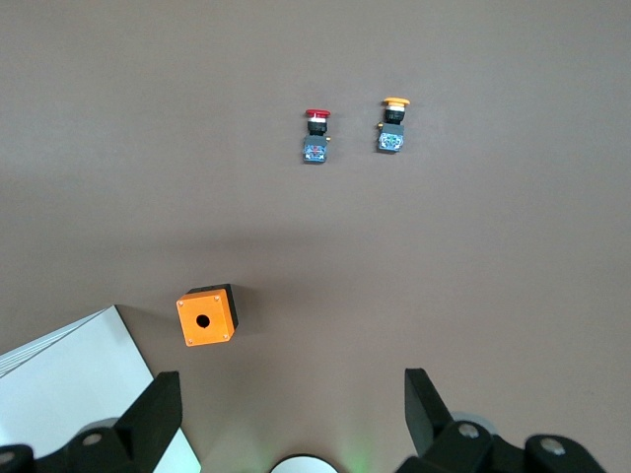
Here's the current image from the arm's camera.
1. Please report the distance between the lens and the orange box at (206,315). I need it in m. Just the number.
0.613
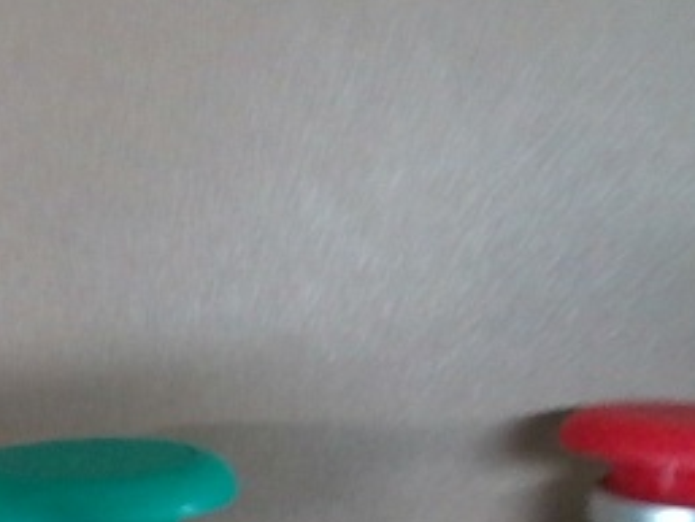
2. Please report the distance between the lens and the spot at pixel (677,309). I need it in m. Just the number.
0.182
